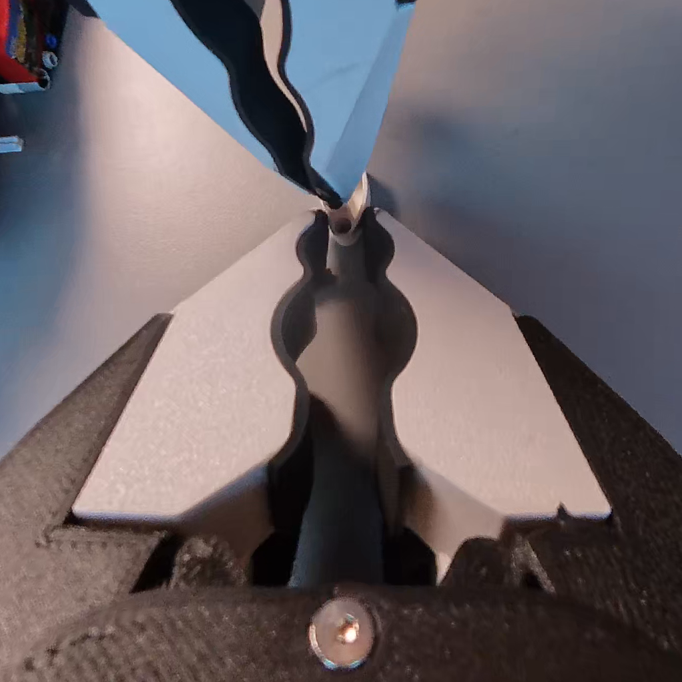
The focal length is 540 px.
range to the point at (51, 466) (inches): 2.9
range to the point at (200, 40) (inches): 3.7
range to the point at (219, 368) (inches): 3.4
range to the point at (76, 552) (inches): 2.5
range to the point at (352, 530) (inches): 5.6
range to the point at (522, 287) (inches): 5.7
